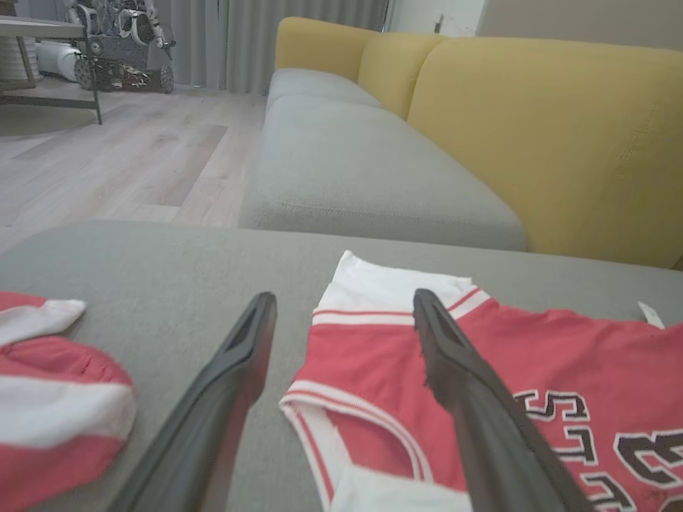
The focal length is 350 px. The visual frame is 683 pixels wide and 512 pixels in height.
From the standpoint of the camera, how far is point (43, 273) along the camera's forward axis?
0.30 meters

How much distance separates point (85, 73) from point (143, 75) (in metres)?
0.39

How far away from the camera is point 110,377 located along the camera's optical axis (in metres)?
0.18

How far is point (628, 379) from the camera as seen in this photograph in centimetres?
26.6

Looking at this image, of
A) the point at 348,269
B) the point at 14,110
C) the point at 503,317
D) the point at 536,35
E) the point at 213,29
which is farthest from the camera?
the point at 213,29

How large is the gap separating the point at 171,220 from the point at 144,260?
89.1cm

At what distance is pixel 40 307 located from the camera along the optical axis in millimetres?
244

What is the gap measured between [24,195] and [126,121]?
1.06 meters

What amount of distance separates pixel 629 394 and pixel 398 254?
249mm

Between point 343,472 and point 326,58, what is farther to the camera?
point 326,58

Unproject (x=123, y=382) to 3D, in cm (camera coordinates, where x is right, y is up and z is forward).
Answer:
(-11.9, -6.9, 18.4)

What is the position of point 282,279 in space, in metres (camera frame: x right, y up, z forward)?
(-0.056, -0.023, 0.334)

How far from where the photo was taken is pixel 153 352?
0.784 ft

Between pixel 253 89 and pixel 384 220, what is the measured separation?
334.0cm

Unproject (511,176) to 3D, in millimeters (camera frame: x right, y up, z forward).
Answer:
(404, 189, 824)

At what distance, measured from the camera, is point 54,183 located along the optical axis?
48.22 inches

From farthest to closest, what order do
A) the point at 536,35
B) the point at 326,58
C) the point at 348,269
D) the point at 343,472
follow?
the point at 326,58 > the point at 536,35 > the point at 348,269 > the point at 343,472

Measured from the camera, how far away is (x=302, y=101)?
129.1cm

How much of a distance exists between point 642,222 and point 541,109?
1.027 ft

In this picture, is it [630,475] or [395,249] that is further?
[395,249]

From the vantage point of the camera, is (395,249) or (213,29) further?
(213,29)

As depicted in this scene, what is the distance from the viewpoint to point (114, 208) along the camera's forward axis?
3.756 feet

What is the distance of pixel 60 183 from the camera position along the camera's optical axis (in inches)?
48.50
